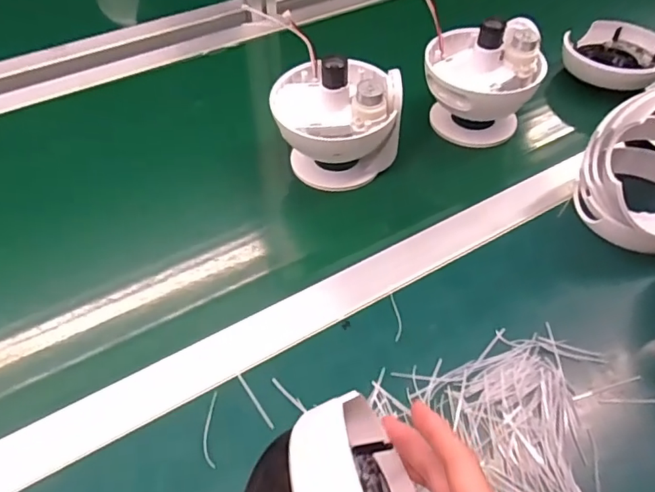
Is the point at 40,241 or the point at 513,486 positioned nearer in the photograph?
the point at 513,486

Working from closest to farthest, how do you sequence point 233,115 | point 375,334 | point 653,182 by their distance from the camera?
point 375,334, point 653,182, point 233,115

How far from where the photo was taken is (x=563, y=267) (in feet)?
1.474

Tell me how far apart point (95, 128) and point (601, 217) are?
64.0 cm

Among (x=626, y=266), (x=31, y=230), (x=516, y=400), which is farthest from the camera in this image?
(x=31, y=230)

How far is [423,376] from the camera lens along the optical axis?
37.7 cm

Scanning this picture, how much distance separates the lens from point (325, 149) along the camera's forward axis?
0.472m

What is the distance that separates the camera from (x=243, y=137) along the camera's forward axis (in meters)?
0.845

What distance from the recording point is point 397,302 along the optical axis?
422 mm

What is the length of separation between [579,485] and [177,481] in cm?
25.0

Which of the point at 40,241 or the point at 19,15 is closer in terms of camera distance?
the point at 40,241

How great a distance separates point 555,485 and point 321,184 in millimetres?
328

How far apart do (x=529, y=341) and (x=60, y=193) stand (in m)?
0.633

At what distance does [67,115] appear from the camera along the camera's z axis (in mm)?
711

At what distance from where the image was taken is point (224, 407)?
0.363 m

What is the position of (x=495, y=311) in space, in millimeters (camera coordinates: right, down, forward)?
(132, 52, 415)

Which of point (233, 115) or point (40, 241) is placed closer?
point (40, 241)

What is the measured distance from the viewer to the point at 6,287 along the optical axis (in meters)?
0.728

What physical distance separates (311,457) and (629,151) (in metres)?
0.467

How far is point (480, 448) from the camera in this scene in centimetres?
34.4

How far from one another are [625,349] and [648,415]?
5.3 centimetres

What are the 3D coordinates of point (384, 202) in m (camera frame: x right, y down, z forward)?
(0.066, -0.050, 0.607)

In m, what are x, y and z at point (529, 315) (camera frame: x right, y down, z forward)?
(0.157, 0.054, 0.413)
